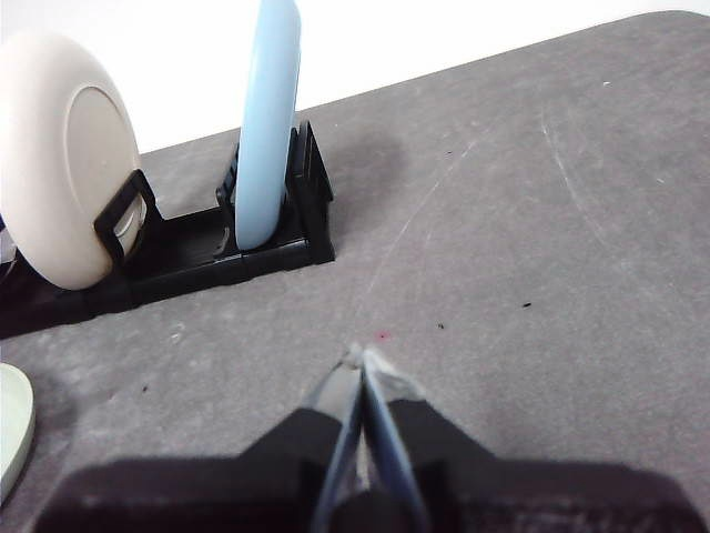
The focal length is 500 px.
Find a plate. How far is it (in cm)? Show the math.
Location: (68, 141)
Opposite edges: (69, 40), (69, 288)
Size in the image = 288 - 40 = 248 px
Actual size ≈ 17.9 cm
Distance = focal length × actual size / size in the image = 500 × 17.9 / 248 = 36.1 cm
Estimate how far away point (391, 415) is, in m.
0.093
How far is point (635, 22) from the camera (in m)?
0.685
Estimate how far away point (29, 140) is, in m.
0.310
